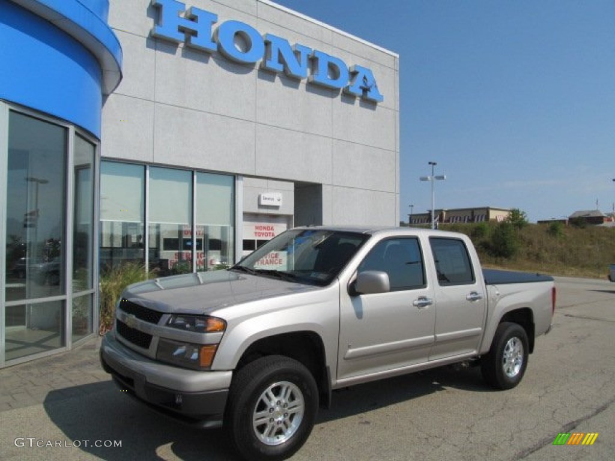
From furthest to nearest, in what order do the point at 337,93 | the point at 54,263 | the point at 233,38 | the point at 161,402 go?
the point at 337,93 → the point at 233,38 → the point at 54,263 → the point at 161,402

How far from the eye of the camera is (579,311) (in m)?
13.6

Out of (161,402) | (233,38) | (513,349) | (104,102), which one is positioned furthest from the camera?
(233,38)

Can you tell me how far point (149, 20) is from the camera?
1138 centimetres

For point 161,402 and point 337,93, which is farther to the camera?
point 337,93

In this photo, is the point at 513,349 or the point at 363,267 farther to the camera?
the point at 513,349

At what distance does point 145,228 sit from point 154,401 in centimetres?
841

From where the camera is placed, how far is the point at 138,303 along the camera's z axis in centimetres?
417

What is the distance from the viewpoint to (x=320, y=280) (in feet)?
14.8

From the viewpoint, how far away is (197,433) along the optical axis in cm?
445

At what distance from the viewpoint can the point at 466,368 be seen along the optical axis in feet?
23.2

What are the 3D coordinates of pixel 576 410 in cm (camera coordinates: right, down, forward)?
(279, 186, 538)

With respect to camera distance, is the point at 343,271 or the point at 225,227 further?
the point at 225,227

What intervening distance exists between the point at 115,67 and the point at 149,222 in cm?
399

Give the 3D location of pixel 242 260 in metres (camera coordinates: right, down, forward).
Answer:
(-0.71, 0.33, 5.68)

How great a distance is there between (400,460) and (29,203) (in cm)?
582

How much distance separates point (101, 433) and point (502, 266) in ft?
148

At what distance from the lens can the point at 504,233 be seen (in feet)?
162

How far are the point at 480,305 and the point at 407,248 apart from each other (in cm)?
117

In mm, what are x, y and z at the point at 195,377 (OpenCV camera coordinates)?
(-763, 1000, 3543)

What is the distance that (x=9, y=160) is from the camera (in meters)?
6.70

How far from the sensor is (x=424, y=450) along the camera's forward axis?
13.9 ft

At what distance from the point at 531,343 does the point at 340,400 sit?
2712 mm
